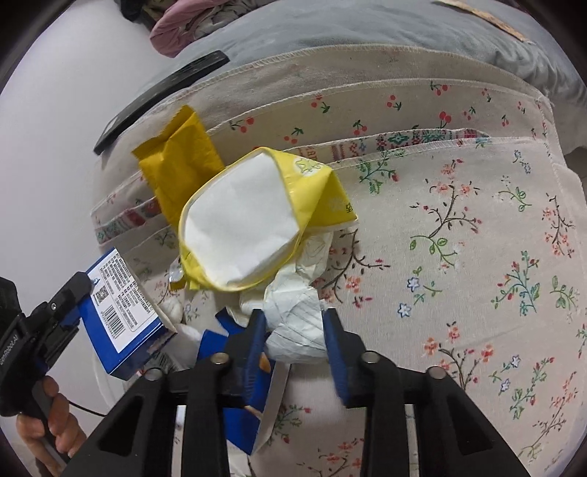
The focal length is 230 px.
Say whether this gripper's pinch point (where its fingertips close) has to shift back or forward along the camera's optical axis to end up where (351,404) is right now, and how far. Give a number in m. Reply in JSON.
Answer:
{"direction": "back", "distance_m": 0.065}

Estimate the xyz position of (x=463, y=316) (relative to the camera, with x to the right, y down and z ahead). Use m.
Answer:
(0.111, 0.038, 0.116)

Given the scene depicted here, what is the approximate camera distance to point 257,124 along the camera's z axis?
0.445 feet

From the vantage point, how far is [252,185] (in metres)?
0.122

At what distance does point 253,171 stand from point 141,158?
9.2 centimetres

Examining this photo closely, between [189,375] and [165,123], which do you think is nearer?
[189,375]

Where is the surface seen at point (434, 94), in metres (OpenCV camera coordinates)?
(0.104, -0.122, 0.111)

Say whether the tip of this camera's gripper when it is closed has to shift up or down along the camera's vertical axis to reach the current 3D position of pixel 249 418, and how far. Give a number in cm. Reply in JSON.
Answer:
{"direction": "down", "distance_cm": 7.6}

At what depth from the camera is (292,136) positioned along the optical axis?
0.144 meters

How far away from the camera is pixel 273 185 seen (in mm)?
117

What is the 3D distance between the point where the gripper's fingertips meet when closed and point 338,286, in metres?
0.043

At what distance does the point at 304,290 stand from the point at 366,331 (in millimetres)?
56

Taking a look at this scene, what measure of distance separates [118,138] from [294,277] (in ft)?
0.693

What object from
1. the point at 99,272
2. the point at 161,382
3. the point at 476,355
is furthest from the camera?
the point at 99,272

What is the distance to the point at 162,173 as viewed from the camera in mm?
136

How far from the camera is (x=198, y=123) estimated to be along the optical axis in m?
0.123

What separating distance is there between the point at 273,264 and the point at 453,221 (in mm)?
129

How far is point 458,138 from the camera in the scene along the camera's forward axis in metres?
0.125

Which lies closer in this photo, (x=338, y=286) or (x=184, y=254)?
(x=184, y=254)

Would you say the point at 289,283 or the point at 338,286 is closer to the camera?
the point at 289,283

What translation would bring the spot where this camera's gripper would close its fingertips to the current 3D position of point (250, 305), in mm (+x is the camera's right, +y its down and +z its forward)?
(-27, -9, 1)

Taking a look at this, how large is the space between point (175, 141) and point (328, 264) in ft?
0.462

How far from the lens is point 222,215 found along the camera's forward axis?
4.94 inches

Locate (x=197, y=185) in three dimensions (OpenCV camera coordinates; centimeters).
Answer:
(-7.1, -5.4, 15.0)

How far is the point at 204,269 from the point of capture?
0.124 m

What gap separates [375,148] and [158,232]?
0.208m

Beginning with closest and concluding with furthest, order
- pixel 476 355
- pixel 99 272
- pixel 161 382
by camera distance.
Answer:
pixel 161 382
pixel 476 355
pixel 99 272
